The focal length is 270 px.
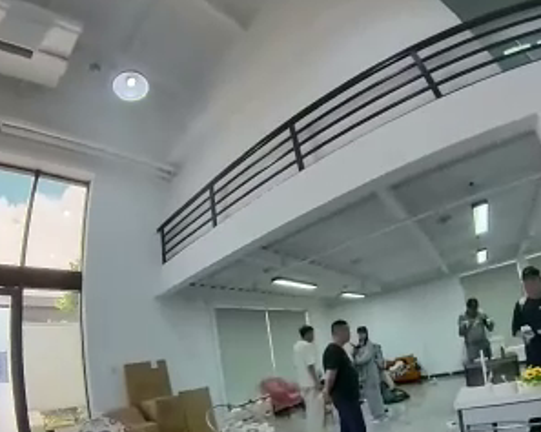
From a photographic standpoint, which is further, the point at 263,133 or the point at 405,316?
the point at 405,316

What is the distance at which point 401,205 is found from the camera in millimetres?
2741

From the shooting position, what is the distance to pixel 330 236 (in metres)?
3.456

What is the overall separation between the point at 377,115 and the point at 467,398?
237.5 centimetres

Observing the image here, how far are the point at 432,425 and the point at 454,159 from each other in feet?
9.729

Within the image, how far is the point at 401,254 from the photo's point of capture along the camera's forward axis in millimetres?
4214

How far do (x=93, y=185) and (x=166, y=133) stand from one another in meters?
1.556

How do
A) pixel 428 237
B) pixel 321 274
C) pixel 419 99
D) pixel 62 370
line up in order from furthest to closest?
pixel 321 274
pixel 428 237
pixel 62 370
pixel 419 99

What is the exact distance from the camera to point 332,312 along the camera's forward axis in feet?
19.771

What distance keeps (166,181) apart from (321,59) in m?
3.270

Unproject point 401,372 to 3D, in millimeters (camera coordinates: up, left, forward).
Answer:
(-3097, -2734, 4614)

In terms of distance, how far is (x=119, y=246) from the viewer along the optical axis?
3973 millimetres

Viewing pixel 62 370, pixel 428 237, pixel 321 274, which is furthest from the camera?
pixel 321 274

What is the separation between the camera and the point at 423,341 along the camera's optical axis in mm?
4893

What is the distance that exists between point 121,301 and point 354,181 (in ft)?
11.338

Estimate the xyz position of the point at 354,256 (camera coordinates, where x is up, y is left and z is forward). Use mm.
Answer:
(-583, -1296, 4129)

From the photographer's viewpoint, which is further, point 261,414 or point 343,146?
point 261,414

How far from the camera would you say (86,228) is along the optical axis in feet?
12.407

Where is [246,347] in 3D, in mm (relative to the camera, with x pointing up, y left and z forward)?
(-2429, 487, 4753)

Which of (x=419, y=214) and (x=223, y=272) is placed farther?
(x=223, y=272)

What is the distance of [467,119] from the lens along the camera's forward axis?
1.722m

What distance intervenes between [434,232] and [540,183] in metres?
1.536

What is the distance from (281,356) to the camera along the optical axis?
17.140 ft
